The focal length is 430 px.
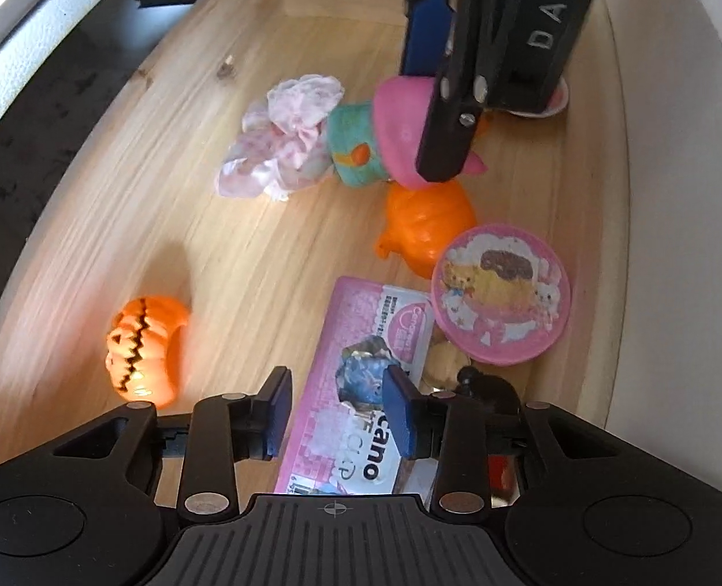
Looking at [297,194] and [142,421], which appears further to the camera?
[297,194]

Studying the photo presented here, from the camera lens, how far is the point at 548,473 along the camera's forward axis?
69 mm

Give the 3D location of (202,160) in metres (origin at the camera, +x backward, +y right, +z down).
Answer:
(-0.234, -0.091, -0.076)

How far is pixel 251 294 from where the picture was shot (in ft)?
0.685

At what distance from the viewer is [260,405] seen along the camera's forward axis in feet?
0.346

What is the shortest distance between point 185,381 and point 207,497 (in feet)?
0.482

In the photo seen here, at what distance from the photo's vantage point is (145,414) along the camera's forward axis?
0.287ft

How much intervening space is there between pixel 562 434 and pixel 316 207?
168 mm

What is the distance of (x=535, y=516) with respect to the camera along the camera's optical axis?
5.8 centimetres

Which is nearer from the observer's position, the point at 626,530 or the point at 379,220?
the point at 626,530

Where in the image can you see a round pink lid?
(503, 291)

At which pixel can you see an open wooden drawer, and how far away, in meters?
(229,251), 0.217 meters

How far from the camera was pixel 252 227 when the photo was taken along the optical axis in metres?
0.220

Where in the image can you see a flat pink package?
(361, 332)

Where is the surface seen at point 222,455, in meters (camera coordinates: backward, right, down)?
(-0.076, -0.026, 0.031)

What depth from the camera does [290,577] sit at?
0.156 ft

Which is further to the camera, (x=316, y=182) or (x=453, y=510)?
(x=316, y=182)

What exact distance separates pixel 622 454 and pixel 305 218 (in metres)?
0.182

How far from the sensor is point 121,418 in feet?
0.278
